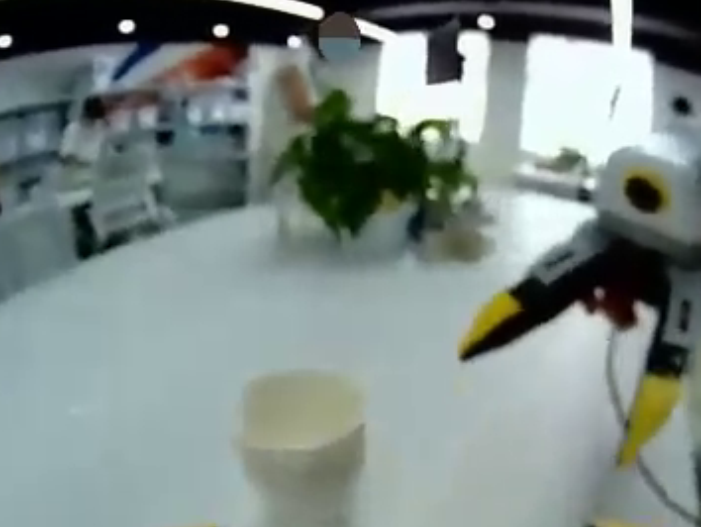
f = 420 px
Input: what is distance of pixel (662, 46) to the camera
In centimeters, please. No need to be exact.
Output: 351cm
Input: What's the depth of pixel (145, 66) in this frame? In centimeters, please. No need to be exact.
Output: 430cm
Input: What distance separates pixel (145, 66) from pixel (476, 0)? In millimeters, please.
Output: 3823mm
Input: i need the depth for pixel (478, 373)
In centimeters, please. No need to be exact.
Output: 44cm
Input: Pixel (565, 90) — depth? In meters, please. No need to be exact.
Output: 4.28m
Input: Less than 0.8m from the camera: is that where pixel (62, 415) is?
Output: yes
